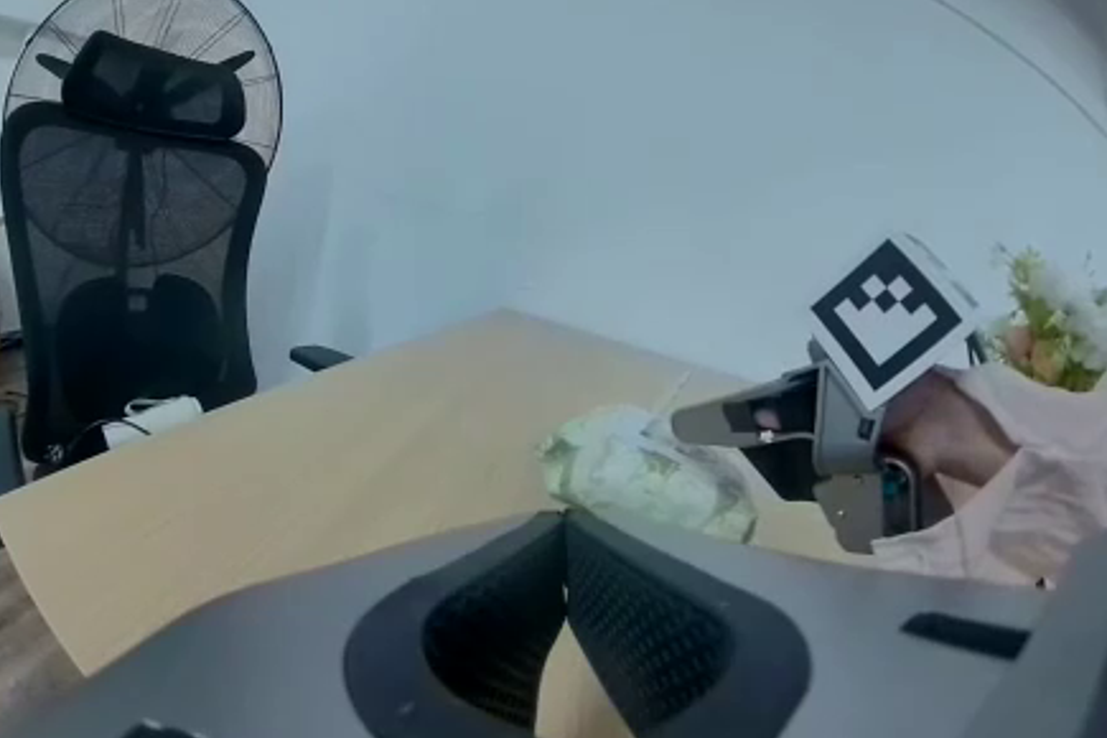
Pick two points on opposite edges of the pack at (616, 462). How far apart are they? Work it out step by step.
True span ≈ 15.8 cm
Edge pixels: (543, 449), (749, 486)
Apparent span = √((749 − 543)² + (486 − 449)²) = 209 px
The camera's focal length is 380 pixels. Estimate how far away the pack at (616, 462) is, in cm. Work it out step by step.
Depth = focal length × true span / apparent span = 380 × 15.8 / 209 = 28.7 cm
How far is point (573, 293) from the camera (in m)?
1.019
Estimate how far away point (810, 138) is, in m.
0.863
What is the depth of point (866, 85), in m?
0.806
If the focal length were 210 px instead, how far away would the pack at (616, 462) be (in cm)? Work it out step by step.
Depth = focal length × true span / apparent span = 210 × 15.8 / 209 = 15.9 cm
